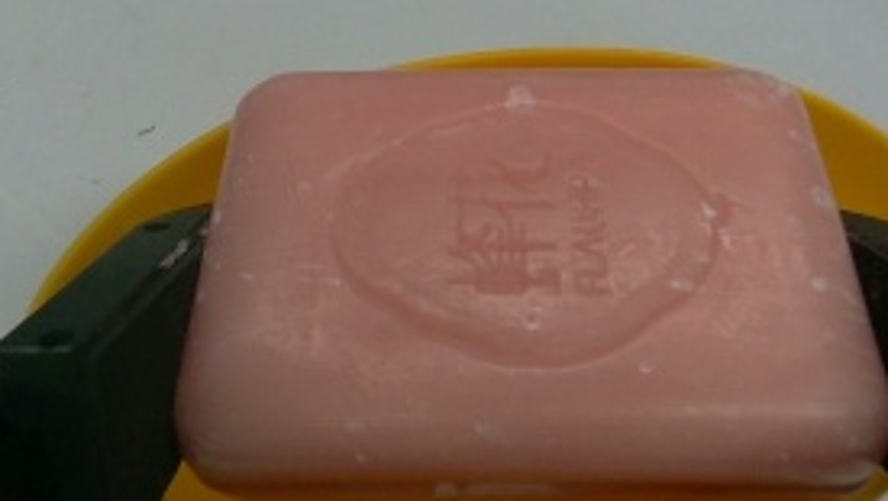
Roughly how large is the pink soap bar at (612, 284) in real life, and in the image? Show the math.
Physical size ≈ 7.2 cm
Edge pixels: (201, 284), (854, 284)
Size in pixels = 854 - 201 = 653 px
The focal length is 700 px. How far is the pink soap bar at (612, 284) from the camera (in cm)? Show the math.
Depth = focal length · physical size / size in pixels = 700 · 7.2 / 653 = 7.7 cm
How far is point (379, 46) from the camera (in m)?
0.181
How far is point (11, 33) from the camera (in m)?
0.184
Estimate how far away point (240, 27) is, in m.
0.184
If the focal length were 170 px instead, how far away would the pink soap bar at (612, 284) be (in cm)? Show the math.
Depth = focal length · physical size / size in pixels = 170 · 7.2 / 653 = 1.9 cm
